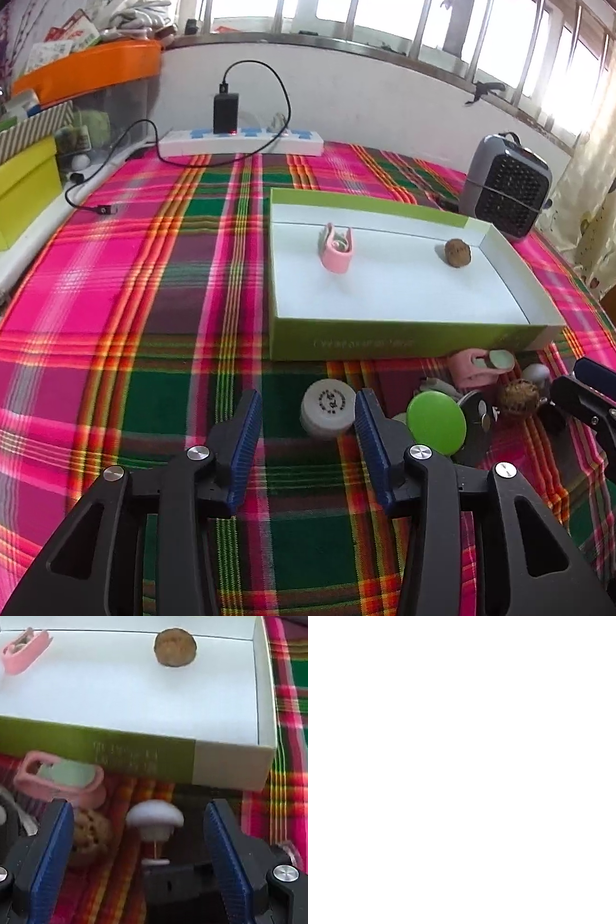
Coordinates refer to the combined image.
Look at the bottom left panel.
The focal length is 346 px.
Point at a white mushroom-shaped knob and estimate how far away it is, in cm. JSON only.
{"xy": [154, 822], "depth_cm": 14.3}
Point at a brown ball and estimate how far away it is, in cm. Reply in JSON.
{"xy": [175, 646], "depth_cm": 23.3}
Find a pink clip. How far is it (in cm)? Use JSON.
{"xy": [24, 648], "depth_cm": 25.4}
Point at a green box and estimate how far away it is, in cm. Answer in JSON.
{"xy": [81, 737], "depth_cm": 16.7}
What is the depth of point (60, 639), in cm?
28.6
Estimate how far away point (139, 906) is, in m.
0.134
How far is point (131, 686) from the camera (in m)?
0.235
